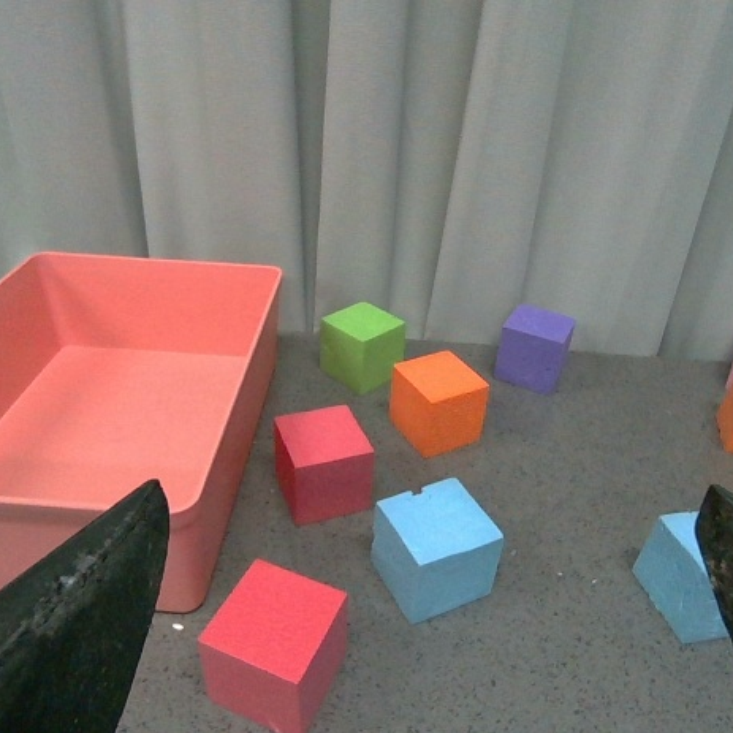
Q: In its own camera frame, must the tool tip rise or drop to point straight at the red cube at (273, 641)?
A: down
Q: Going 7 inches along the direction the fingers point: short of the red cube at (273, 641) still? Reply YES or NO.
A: NO
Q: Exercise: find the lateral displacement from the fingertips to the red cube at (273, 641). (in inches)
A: 2.3 to the left
